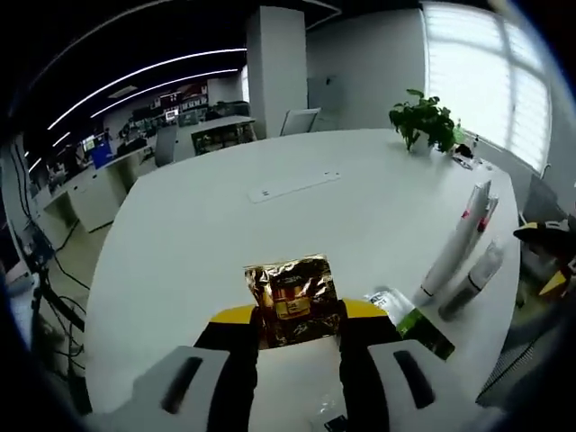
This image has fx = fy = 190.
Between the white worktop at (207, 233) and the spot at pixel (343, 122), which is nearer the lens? Pretty sure it's the white worktop at (207, 233).
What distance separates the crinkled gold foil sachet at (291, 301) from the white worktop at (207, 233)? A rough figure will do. That's roughly 30 centimetres.
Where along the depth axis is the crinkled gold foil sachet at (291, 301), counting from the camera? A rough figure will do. Roughly 12 centimetres.
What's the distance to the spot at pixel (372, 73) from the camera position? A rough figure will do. Its depth is about 202 centimetres.
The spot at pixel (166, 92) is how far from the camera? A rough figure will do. It's 366 centimetres away.
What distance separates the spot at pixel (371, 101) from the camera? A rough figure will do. Estimated at 228 centimetres.
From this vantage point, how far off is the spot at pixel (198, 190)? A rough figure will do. I'd say 53 centimetres.
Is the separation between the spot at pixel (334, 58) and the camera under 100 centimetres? No
